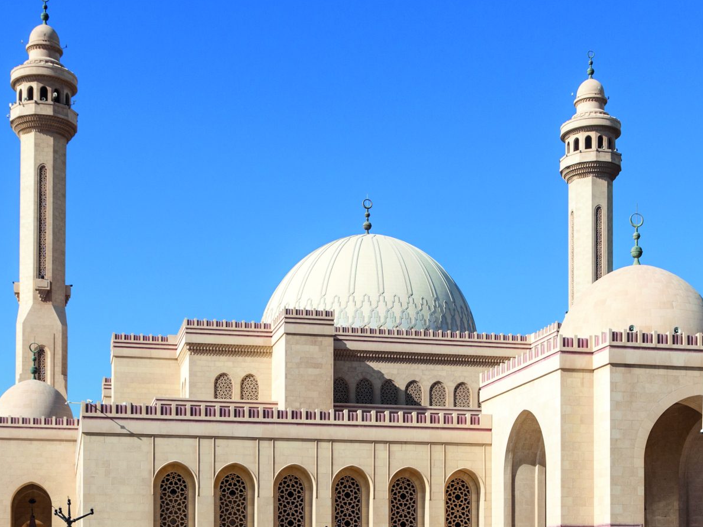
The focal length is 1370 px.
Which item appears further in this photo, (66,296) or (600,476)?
(66,296)

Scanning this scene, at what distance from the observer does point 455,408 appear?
45.8 meters

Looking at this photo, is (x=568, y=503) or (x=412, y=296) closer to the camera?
(x=568, y=503)

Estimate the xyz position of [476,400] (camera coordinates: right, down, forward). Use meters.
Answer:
(4.23, 4.65, 46.20)

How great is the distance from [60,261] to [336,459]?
14.5m

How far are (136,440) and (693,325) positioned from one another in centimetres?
1544

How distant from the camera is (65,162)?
158 ft

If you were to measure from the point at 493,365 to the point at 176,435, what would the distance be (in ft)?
43.6

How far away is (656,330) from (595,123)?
12165mm

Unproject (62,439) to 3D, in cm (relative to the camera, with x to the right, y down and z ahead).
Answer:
(-925, 566, 4403)

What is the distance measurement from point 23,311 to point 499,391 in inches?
697

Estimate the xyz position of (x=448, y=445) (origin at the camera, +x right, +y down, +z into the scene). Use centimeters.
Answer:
(282, 527, 3933)

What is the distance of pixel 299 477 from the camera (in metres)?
38.8

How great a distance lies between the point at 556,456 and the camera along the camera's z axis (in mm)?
33910

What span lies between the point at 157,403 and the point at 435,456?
8056 millimetres

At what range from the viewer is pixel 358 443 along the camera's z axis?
3869 cm

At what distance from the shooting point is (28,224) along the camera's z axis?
47625 mm

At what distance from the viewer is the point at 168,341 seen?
4693 cm

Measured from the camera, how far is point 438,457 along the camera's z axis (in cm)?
3914

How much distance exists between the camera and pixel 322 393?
43.2 m

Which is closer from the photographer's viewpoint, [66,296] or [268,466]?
[268,466]
